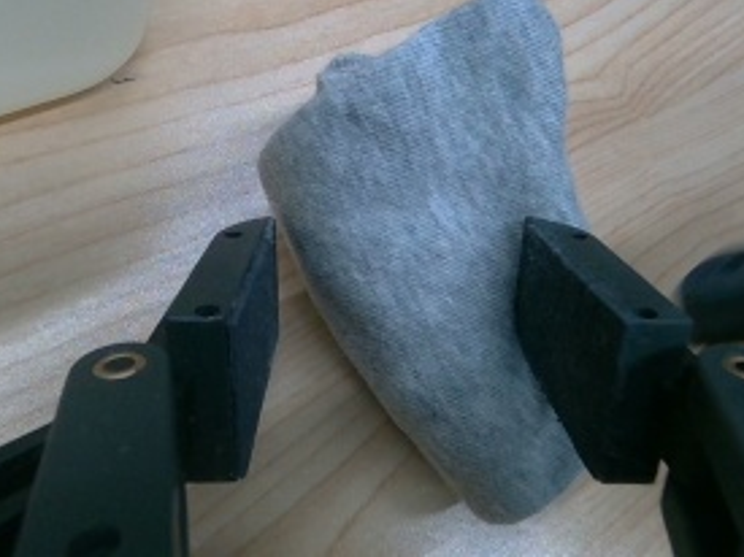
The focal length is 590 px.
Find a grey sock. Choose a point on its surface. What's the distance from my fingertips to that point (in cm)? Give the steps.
Where the fingertips would meet: pixel (394, 272), depth ≈ 11.4 cm
Grey sock: pixel (434, 274), depth ≈ 9.2 cm
Ahead = object depth − fingertip depth = 9.2 − 11.4 = -2.2 cm
Right of the fingertips ≈ 0.4 cm
Down from the fingertips ≈ -0.1 cm
Distance = √(ahead² + right² + down²) = √((-2.2)² + 0.4² + (-0.1)²) = 2.2 cm
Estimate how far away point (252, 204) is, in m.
0.126
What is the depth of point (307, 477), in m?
0.105
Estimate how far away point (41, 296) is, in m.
0.106
